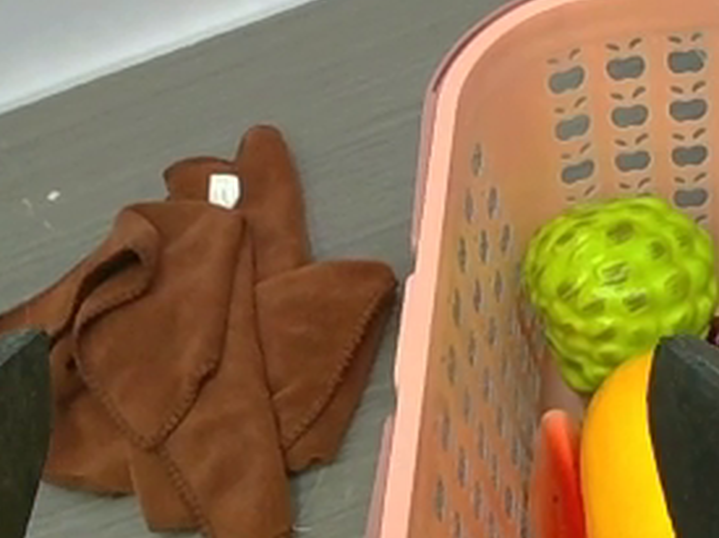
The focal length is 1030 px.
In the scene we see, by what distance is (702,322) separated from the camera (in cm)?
37.8

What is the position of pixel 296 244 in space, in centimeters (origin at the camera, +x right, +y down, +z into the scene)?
(-3.3, -1.3, 54.7)

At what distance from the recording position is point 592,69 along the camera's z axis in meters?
0.38

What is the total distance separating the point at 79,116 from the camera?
2.266 feet

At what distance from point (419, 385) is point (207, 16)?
0.50 meters

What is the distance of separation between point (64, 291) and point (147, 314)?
113mm

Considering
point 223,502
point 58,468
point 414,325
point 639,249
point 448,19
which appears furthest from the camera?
point 448,19

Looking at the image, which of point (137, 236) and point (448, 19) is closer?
point (137, 236)

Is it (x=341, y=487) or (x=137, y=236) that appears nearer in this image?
(x=341, y=487)

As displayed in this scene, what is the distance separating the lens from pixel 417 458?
274 millimetres

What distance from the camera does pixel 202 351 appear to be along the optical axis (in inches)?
18.65

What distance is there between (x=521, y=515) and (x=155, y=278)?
217 millimetres

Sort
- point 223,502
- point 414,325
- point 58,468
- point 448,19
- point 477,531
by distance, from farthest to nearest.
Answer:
point 448,19, point 58,468, point 223,502, point 477,531, point 414,325

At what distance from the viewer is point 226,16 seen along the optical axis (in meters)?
0.72

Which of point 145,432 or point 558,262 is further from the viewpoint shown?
point 145,432

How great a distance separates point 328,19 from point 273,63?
0.172 feet

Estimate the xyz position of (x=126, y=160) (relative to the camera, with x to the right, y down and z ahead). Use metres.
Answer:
(-0.147, -0.069, 0.649)

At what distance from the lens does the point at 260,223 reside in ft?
1.81

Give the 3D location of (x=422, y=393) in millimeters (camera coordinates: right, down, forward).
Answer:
(17, 34, 286)

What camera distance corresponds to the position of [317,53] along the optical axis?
0.67 metres

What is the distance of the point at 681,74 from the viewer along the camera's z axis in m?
0.38

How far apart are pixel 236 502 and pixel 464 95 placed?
8.21 inches

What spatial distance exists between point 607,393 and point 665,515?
0.175ft
